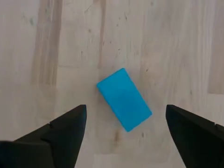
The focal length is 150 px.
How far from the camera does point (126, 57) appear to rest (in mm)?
178

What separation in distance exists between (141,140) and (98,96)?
7.4cm

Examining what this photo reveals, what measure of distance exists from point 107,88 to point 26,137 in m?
0.10

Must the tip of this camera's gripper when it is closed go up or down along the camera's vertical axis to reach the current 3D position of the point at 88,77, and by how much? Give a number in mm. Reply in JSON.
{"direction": "up", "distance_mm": 26}

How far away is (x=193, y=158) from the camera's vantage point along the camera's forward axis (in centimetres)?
7.7

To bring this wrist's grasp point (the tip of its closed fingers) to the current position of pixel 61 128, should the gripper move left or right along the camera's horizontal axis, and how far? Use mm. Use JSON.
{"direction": "left", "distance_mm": 34}

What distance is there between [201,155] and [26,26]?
18.7 centimetres

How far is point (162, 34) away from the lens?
18.3 centimetres

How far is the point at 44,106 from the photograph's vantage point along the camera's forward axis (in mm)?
166

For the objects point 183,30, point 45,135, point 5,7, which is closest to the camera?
point 45,135

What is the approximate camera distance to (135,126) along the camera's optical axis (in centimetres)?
16.5

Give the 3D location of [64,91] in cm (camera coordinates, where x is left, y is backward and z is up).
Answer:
(5.3, -16.9, -0.9)

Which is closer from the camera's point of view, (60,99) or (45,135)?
(45,135)

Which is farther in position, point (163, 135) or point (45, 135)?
point (163, 135)

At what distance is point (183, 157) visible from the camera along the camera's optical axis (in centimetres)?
8.6

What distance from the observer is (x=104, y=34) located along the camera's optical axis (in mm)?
173

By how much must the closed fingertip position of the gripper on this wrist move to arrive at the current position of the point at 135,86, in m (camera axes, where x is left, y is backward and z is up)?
(-0.018, -0.071, 0.016)

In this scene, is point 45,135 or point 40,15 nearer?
point 45,135

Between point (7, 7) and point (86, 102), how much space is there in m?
0.13

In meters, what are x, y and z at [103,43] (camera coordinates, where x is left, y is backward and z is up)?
(0.010, -0.173, 0.046)

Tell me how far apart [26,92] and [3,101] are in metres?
0.03

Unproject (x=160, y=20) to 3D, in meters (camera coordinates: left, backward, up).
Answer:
(-0.059, -0.182, 0.076)

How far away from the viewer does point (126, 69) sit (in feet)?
0.58

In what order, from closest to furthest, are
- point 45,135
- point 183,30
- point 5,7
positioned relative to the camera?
point 45,135
point 5,7
point 183,30

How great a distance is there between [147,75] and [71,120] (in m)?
0.12

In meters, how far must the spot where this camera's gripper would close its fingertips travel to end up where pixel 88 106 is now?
0.07

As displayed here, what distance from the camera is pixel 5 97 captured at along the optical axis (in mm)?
160
